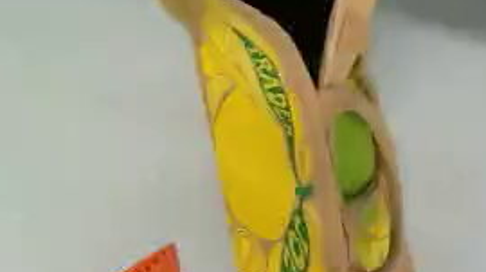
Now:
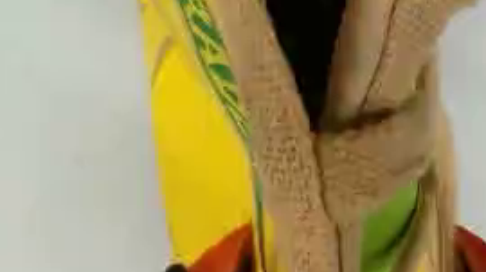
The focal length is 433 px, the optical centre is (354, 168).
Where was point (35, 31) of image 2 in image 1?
[137, 101]
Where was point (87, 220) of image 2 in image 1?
[169, 215]
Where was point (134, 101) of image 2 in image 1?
[197, 137]
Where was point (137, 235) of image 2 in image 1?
[201, 222]
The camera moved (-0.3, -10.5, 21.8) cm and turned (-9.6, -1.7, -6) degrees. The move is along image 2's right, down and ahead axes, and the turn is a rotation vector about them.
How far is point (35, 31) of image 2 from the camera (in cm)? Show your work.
Match in image 1: (137, 101)
Lens distortion: small
Without the rotation = (137, 101) rotated by (9.6, 1.7, 6) degrees = (156, 3)
Shift in x = 156 - 35 = 121 px
Pixels from centre = 156 - 354 = -198 px
Depth = (focal length * move right - pixels from centre * move ahead) / shift = (433 * (-0.3) - (-198) * 21.8) / 121 = (-129.9 - (-4316.4)) / 121 = 4186.5 / 121 = 34.6 cm
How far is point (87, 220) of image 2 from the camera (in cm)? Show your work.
Match in image 1: (169, 215)
Lens distortion: small
Without the rotation = (169, 215) rotated by (9.6, 1.7, 6) degrees = (184, 124)
Shift in x = 184 - 87 = 97 px
Pixels from centre = 184 - 354 = -170 px
Depth = (focal length * move right - pixels from centre * move ahead) / shift = (433 * (-0.3) - (-170) * 21.8) / 97 = (-129.9 - (-3706)) / 97 = 3576.1 / 97 = 36.9 cm
